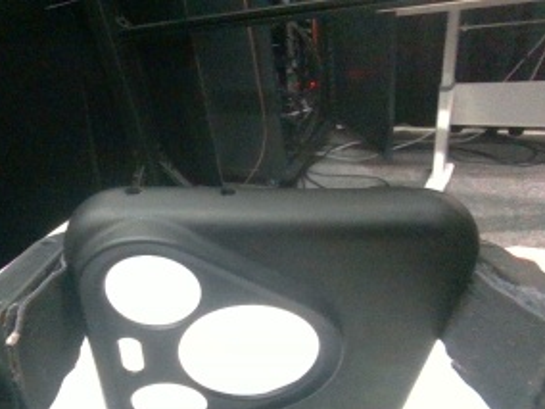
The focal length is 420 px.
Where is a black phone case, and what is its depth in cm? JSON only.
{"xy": [271, 317], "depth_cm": 8.1}
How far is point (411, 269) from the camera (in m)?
0.077
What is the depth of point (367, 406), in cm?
9.3
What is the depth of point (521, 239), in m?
1.343
